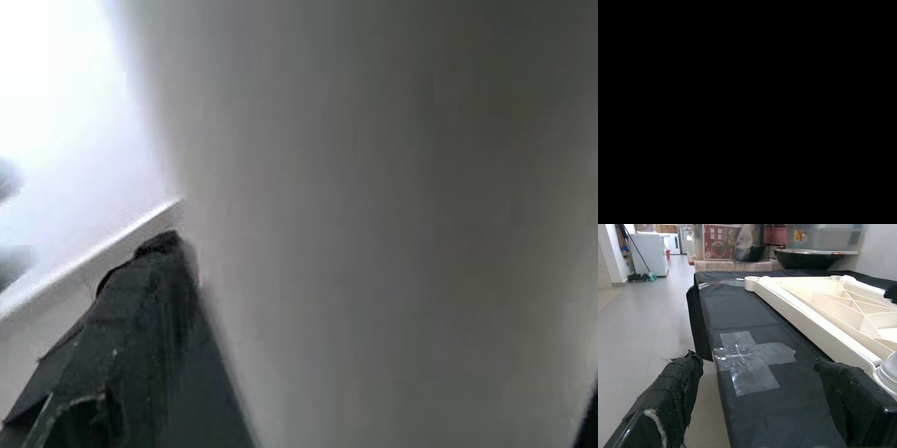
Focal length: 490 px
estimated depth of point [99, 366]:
6.3 centimeters
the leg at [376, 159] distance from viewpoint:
4.9 centimeters
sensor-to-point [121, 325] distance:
6.9 centimeters
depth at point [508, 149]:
4.9 centimeters
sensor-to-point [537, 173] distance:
5.0 centimeters
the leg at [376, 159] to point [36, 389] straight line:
5.1 centimeters
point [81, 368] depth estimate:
6.3 centimeters
